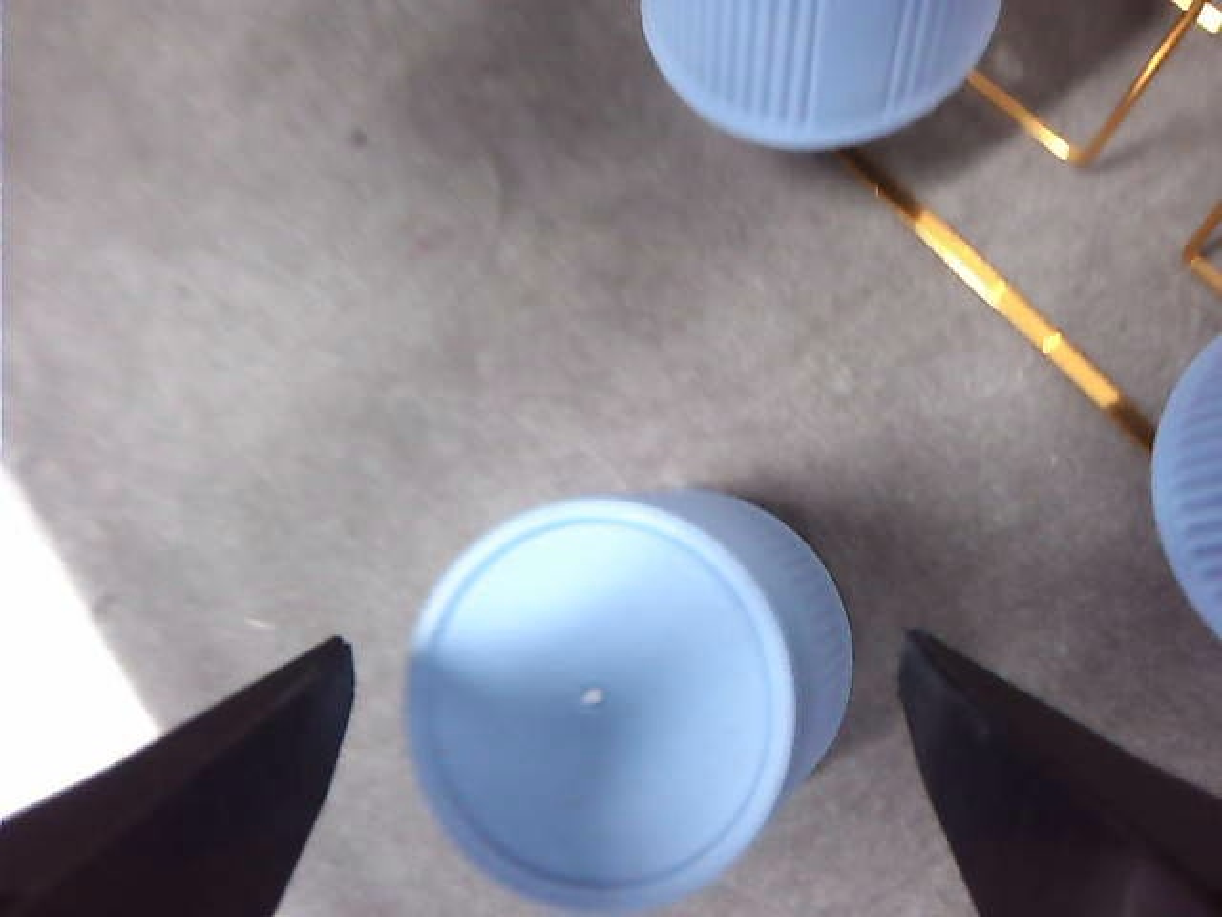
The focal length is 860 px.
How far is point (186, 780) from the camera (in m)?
0.084
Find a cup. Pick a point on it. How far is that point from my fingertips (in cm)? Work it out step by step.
Where the fingertips would meet: pixel (632, 662), depth ≈ 12.3 cm
Cup: pixel (791, 75), depth ≈ 17.6 cm
Forward = object depth - fingertip depth = 17.6 - 12.3 = 5.3 cm
Right of the fingertips ≈ 3.3 cm
Down from the fingertips ≈ -10.7 cm
Straight-line distance = √(forward² + right² + down²) = √(5.3² + 3.3² + (-10.7)²) = 12.4 cm
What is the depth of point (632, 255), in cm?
24.4
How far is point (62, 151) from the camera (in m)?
0.287
